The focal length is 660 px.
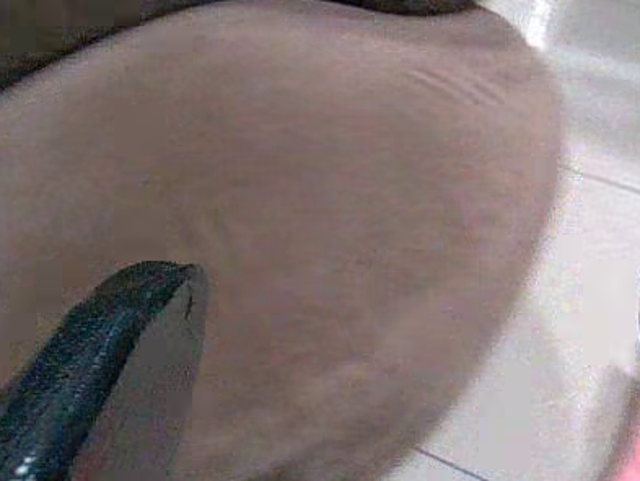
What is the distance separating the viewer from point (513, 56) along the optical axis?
0.692 meters

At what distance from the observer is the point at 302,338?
48.2cm

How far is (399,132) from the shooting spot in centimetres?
58.3

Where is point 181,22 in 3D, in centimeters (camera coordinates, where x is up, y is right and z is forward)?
(24.8, -15.7, 76.2)

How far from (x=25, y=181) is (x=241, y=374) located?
0.906 ft

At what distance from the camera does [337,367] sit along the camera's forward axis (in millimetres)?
480

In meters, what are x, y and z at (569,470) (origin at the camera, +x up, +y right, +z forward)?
(-0.274, 0.297, 0.773)

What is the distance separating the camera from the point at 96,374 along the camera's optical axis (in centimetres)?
6.8

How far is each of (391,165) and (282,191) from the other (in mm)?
96

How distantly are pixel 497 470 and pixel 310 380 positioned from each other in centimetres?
41.5

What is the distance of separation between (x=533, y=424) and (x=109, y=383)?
823mm

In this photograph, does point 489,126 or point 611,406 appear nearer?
point 489,126

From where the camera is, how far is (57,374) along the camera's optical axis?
0.223 feet

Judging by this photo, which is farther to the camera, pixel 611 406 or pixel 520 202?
pixel 611 406

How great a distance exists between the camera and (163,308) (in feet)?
0.269

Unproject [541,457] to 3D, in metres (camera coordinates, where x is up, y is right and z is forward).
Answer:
(-0.262, 0.267, 0.785)

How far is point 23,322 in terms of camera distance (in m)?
0.498

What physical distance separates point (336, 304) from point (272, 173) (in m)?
0.129

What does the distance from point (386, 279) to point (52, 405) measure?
1.473 feet

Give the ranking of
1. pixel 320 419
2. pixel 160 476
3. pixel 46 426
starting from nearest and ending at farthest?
pixel 46 426, pixel 160 476, pixel 320 419

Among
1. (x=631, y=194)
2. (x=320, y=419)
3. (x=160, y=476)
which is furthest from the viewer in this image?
(x=631, y=194)

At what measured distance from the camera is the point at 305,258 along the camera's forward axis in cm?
50.7

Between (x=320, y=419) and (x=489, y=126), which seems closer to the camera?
(x=320, y=419)
